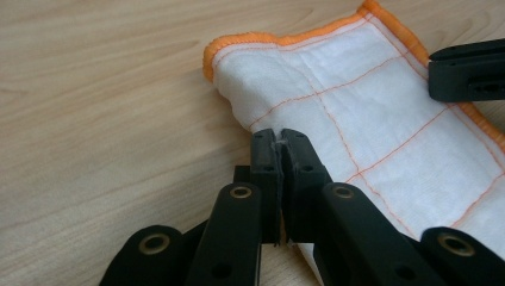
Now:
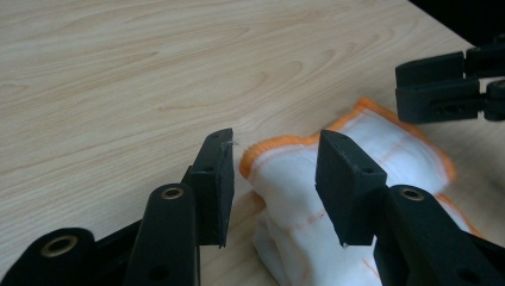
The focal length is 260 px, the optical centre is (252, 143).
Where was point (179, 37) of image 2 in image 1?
[225, 20]
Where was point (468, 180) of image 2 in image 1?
out of view
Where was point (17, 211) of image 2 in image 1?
out of view
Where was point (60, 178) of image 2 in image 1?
[72, 241]
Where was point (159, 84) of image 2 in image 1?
[203, 89]
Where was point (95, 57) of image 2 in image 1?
[117, 48]
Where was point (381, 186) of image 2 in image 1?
on the gripper
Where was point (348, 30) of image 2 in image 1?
[435, 13]
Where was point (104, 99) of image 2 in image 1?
[130, 113]
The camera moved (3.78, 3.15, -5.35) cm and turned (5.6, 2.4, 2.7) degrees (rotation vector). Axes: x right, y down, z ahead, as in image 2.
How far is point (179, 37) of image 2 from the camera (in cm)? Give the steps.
In image 1: (225, 20)
Lens distortion: small
Corrected for the turn = (225, 20) rotated by (-5.6, -2.4, -2.7) degrees = (210, 51)
Parallax in x = 210 - 179 = 31 px
Pixels from centre = 210 - 252 = -42 px
Depth = (focal length * move right - pixels from centre * move ahead) / parallax = (260 * 3.78 - (-42) * (-5.35)) / 31 = (982.8 - 224.7) / 31 = 758.1 / 31 = 24.5 cm
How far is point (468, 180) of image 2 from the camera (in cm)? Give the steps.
In image 1: out of view, so can't triangulate
Depth: about 21.0 cm
